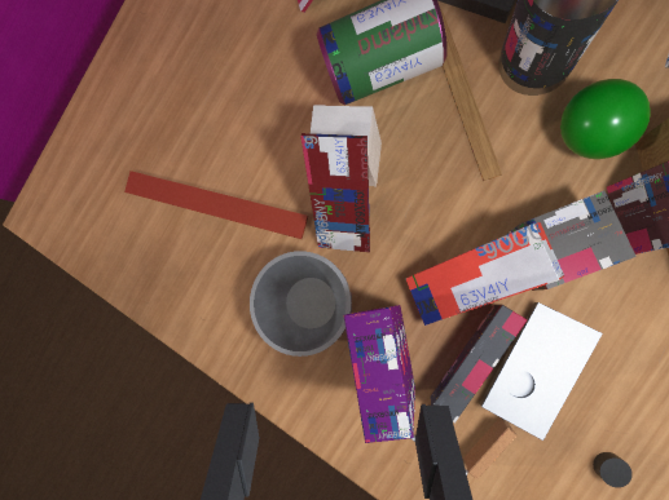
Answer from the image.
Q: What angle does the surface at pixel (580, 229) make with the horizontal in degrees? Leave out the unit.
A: 0
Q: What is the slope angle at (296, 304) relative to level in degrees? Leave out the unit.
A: 0
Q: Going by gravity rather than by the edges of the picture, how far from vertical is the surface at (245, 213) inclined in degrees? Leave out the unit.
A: 90
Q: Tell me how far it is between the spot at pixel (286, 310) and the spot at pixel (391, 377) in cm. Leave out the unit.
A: 20.2
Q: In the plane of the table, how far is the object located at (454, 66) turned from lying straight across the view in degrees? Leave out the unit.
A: 73
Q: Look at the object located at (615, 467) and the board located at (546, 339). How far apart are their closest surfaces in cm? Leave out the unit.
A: 5.0
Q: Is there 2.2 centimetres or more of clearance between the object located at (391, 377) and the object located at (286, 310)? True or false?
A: false
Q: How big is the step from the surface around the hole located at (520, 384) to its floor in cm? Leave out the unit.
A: 0.7
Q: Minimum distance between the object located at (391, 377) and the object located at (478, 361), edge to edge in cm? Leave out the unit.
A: 1.6
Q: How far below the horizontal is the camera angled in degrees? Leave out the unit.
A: 77
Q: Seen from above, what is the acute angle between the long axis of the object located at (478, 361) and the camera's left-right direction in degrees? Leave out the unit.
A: 56
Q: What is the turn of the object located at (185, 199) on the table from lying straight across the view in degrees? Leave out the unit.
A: 16
